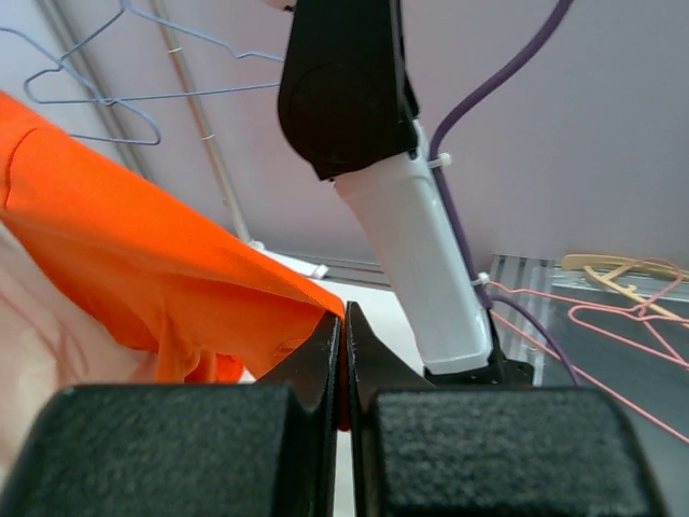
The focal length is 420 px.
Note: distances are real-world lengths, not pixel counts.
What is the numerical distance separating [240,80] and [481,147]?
381 mm

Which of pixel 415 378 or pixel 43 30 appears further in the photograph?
pixel 43 30

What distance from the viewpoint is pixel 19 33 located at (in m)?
0.69

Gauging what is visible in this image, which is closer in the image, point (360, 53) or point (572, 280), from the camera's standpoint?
point (360, 53)

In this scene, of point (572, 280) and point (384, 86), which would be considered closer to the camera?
point (384, 86)

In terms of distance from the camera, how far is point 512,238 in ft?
2.09

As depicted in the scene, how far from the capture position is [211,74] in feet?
2.19

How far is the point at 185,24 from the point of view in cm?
63.6

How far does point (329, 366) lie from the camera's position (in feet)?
0.30

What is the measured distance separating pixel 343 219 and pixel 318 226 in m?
0.06

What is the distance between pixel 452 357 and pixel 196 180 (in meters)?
0.71

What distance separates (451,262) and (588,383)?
0.30 metres

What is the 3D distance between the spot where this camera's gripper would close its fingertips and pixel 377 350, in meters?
0.05

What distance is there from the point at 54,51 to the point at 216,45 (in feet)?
1.13

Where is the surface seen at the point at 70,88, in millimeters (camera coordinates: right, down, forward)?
(-515, -321, 772)

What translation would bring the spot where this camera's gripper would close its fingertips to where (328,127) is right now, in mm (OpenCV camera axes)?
(-8, -87, 69)

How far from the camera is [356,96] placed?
207 mm

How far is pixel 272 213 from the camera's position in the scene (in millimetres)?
798

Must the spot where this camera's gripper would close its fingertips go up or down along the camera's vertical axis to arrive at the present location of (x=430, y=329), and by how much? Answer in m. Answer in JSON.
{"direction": "down", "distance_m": 0.031}

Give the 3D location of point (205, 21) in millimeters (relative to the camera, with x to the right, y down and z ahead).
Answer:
(-214, -360, 623)

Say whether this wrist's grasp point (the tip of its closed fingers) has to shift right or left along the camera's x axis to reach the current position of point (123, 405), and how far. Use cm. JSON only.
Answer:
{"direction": "left", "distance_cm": 1.7}

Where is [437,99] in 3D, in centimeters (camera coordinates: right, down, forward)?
(11.7, -21.2, 54.7)

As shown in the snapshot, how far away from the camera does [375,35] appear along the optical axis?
19.1 centimetres

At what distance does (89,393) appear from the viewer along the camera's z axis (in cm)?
3.3

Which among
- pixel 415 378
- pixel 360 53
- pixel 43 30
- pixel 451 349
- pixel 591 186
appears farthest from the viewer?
pixel 43 30

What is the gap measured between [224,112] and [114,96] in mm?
277

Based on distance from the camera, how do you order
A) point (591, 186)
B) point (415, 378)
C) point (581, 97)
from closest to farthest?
1. point (415, 378)
2. point (581, 97)
3. point (591, 186)
